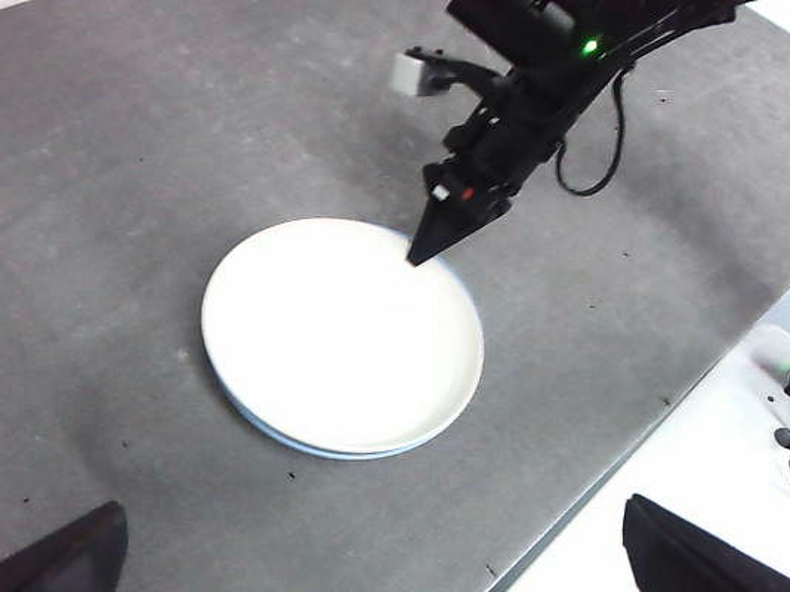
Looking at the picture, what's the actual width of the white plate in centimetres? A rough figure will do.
Approximately 22 centimeters.
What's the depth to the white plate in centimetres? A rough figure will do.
The depth is 54 centimeters.
